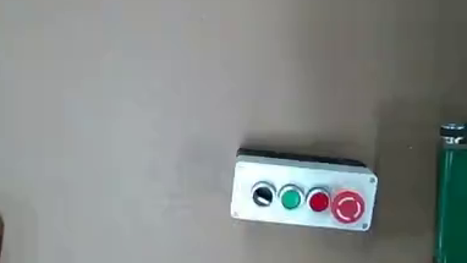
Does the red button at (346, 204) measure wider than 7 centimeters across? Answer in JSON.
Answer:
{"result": false}
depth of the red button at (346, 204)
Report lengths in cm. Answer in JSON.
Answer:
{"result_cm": 55.1}
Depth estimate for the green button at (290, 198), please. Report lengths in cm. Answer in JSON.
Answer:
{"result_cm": 55.7}
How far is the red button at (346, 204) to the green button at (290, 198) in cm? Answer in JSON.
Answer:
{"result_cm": 6.5}
